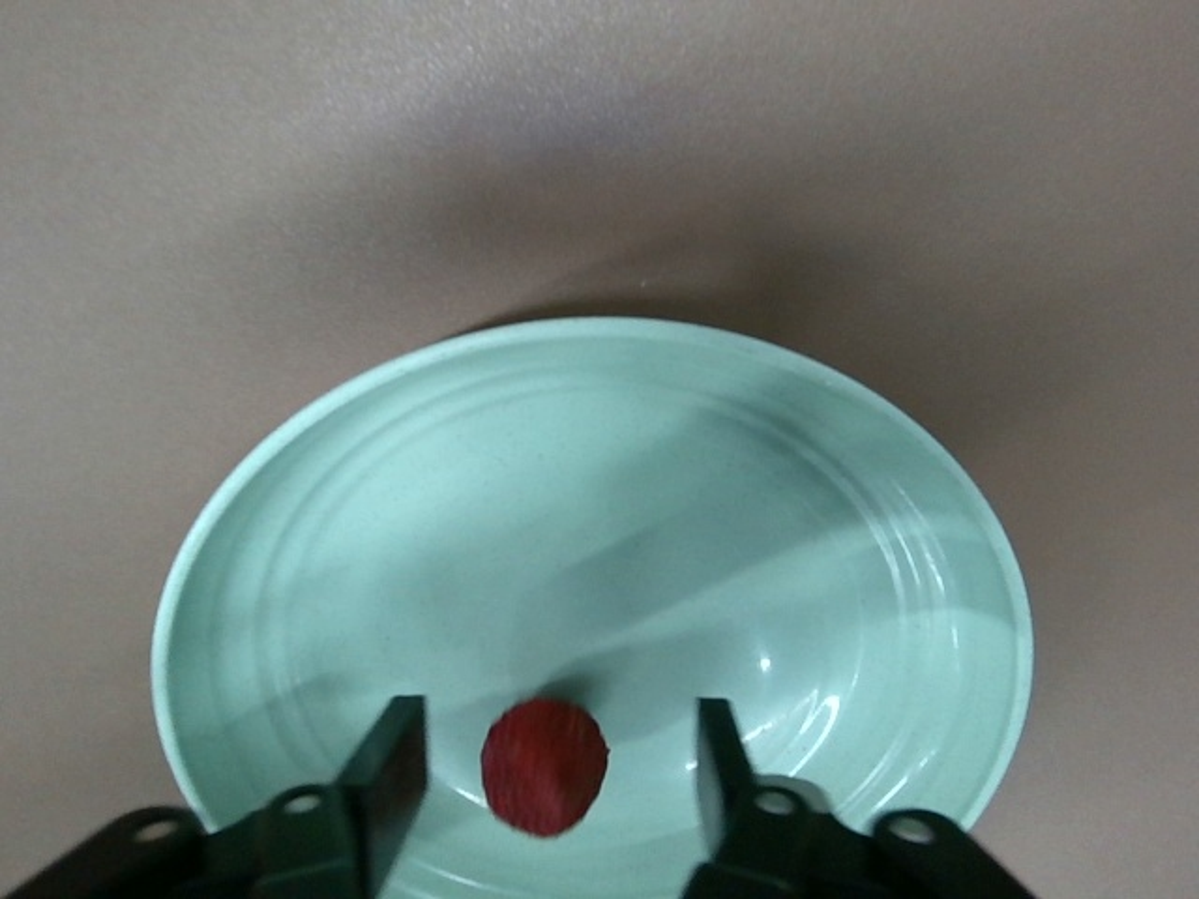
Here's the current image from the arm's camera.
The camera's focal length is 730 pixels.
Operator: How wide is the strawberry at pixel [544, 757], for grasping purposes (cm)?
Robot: roughly 3.0 cm
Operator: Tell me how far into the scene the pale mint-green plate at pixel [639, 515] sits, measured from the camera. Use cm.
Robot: roughly 16.8 cm
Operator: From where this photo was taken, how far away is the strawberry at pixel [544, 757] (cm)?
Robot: roughly 16.8 cm
